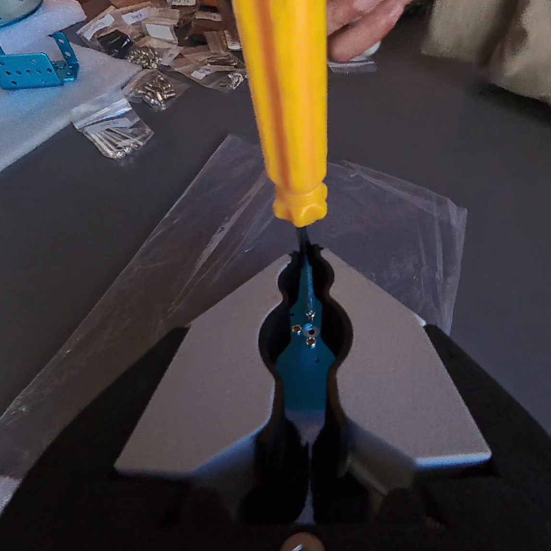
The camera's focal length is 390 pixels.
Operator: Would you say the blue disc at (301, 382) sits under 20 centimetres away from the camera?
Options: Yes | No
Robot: Yes
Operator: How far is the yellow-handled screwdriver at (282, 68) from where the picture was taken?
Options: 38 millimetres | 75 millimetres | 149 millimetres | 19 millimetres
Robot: 75 millimetres
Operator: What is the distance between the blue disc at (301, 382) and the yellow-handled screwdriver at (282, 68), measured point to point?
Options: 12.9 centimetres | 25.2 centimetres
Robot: 12.9 centimetres
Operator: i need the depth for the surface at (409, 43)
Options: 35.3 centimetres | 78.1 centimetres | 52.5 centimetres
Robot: 35.3 centimetres
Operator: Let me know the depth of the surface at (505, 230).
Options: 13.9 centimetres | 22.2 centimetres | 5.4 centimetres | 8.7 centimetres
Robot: 22.2 centimetres
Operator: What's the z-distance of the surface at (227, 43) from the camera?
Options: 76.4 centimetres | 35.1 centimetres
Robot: 35.1 centimetres
